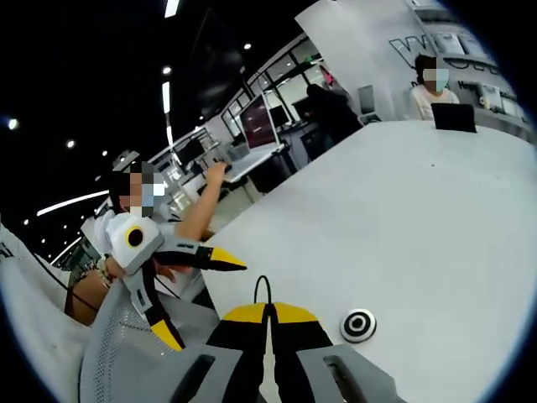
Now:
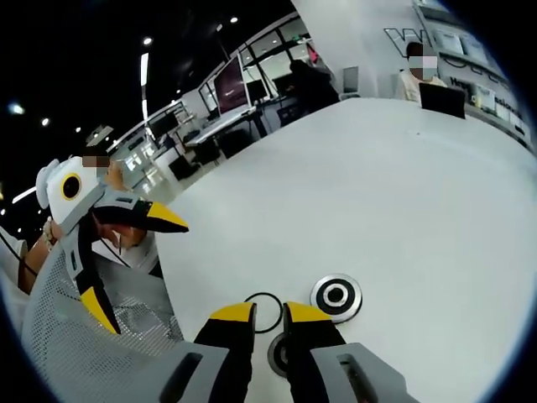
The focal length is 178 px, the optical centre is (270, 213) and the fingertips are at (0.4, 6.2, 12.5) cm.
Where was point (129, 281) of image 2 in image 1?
[186, 313]
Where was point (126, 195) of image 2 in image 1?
[186, 241]
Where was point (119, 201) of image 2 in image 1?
[180, 246]
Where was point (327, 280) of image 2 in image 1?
[352, 313]
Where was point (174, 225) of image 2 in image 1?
[235, 265]
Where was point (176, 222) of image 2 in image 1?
[236, 263]
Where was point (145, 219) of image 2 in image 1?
[208, 262]
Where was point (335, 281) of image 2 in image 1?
[357, 313]
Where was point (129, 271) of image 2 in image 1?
[181, 302]
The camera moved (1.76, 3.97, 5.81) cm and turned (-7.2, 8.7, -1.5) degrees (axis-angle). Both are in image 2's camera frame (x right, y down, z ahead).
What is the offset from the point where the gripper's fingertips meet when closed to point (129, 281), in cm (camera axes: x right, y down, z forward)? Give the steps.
In image 1: (186, 313)
Lens distortion: too large to triangulate
Estimated depth ≈ 18.3 cm
Right of the camera ≈ -20.3 cm
Down from the camera ≈ 9.8 cm
Offset = (right, down, depth) − fingertips = (-20.3, 9.8, 18.3) − (0.4, 6.2, 12.5) = (-20.7, 3.6, 5.8) cm
Between the fingers? no
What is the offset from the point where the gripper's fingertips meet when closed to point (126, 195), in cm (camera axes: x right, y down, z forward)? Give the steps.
In image 1: (186, 241)
Lens distortion: too large to triangulate
Estimated depth ≈ 15.6 cm
Right of the camera ≈ -16.8 cm
Down from the camera ≈ -2.2 cm
Offset = (right, down, depth) − fingertips = (-16.8, -2.2, 15.6) − (0.4, 6.2, 12.5) = (-17.2, -8.4, 3.1) cm
Between the fingers? no
